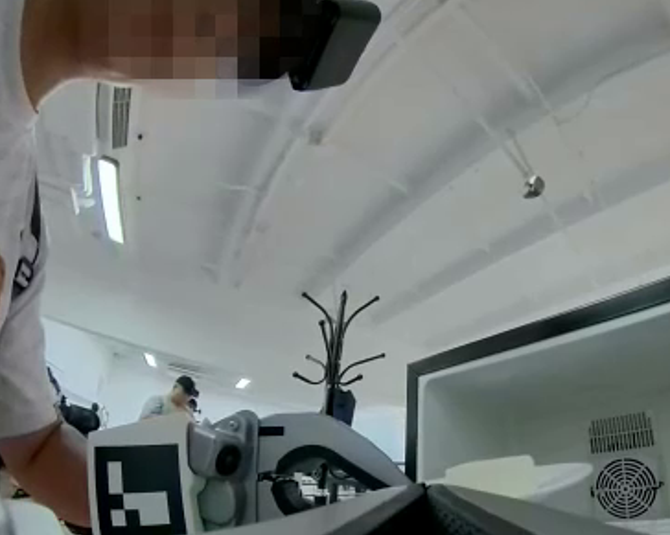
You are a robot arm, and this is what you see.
Would you say the surface at (x=503, y=243) or the surface at (x=492, y=326) is farther from the camera? -> surface at (x=492, y=326)
What's the camera depth reading for the surface at (x=186, y=179) in feet? Digits only. -> 11.9
Give me the depth of the surface at (x=578, y=120). [feet] Digits only. -> 6.7
